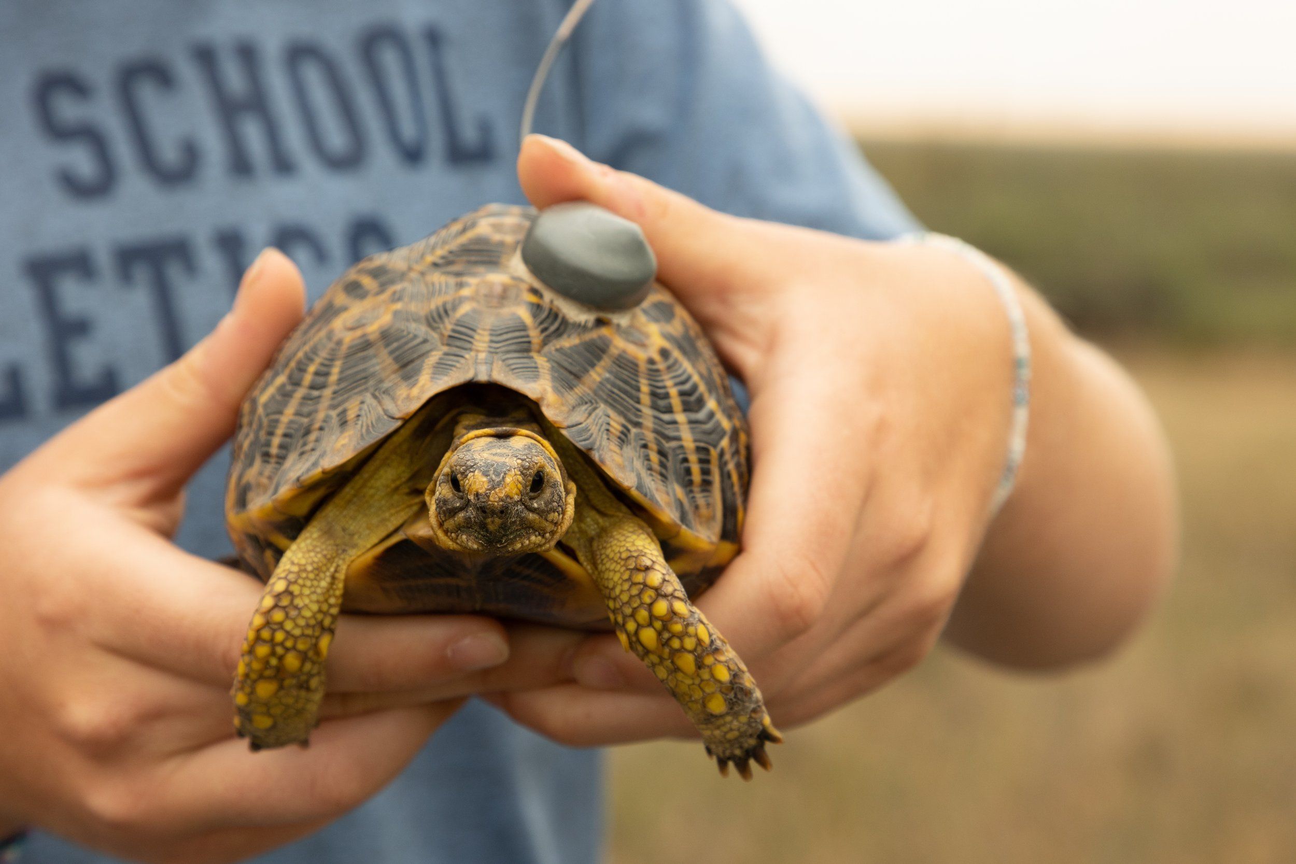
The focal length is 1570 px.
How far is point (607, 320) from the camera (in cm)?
31.7
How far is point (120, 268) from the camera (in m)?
0.369
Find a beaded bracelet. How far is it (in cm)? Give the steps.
Pixel: (1017, 351)
Endpoints: (971, 245), (1007, 499)
Span in pixels = √((1007 − 971)² + (499 − 245)²) = 257 px
Actual span ≈ 6.0 cm
Distance from the camera = focal length × actual span / span in pixels = 1570 × 6.0 / 257 = 36.7 cm
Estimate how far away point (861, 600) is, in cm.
32.7
